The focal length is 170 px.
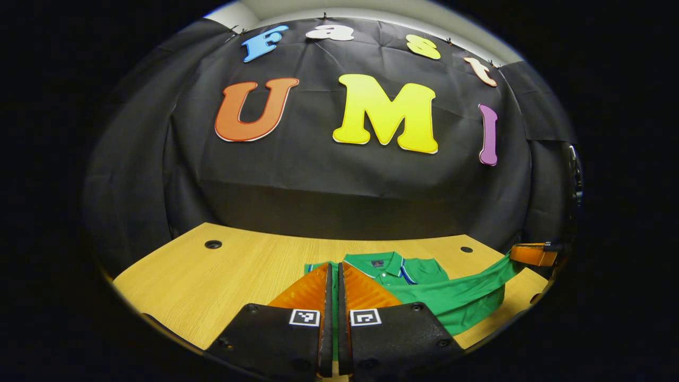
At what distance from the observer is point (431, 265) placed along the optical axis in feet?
1.19

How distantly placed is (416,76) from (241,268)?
34.25 inches

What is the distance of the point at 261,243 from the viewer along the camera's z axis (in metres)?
0.43

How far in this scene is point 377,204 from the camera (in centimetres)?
50.1

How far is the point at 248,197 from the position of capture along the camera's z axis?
482 mm

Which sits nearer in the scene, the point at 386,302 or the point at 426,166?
the point at 386,302

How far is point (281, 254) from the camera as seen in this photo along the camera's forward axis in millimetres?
396

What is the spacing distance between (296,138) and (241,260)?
0.41 m

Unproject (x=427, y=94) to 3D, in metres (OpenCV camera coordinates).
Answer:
(0.318, -0.412, 0.440)

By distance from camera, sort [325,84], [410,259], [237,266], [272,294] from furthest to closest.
[325,84], [410,259], [237,266], [272,294]

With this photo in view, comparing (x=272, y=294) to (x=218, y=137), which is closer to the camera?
(x=272, y=294)

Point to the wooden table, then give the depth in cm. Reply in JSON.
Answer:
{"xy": [212, 286], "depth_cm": 20.8}

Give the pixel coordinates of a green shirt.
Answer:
[424, 289]

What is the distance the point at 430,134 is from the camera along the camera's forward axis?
0.46 meters

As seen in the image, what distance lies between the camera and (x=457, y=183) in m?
0.49

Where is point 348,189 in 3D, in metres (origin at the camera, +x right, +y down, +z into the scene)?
(0.030, -0.021, 0.488)

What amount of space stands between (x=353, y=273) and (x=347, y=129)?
45.2 cm

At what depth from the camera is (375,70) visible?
435 millimetres

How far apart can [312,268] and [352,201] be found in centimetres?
24.3
